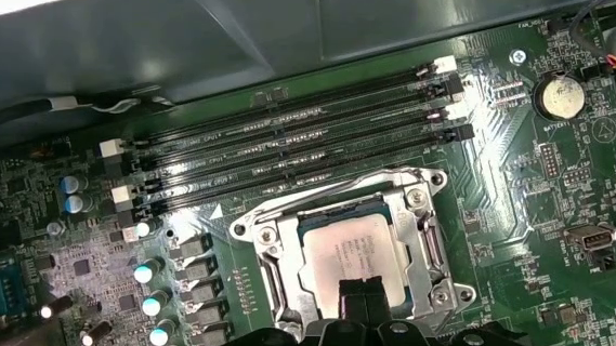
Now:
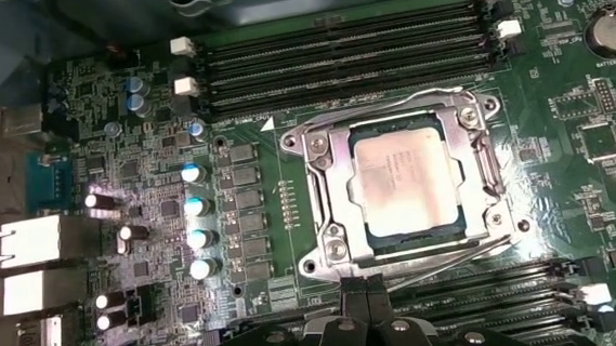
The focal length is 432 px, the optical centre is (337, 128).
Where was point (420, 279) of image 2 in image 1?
out of view
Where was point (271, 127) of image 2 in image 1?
[219, 214]
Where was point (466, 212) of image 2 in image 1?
[412, 292]
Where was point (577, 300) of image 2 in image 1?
out of view
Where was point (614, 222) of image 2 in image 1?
[549, 284]
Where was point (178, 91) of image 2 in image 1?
[116, 200]
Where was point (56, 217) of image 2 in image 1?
out of view
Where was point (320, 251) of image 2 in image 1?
hidden
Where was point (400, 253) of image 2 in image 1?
hidden
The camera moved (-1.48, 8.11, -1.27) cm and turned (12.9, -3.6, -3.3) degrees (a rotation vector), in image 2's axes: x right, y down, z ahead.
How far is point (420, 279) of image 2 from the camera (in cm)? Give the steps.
In image 1: out of view, so can't triangulate
Depth ≈ 18.0 cm
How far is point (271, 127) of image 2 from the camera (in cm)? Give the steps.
In image 1: (219, 214)
Lens distortion: small
With the camera's turn undone = (219, 214) rotated by (-12.9, 3.6, 3.3) degrees = (233, 313)
Shift in y = 313 - 127 = 186 px
Pixels from centre = 313 - 128 = 185 px
Depth = (focal length · move down - pixels from centre · move ahead) / shift = (432 · 8.11 - 185 · (-1.27)) / 186 = (3503.52 - (-234.95)) / 186 = 3738.47 / 186 = 20.1 cm
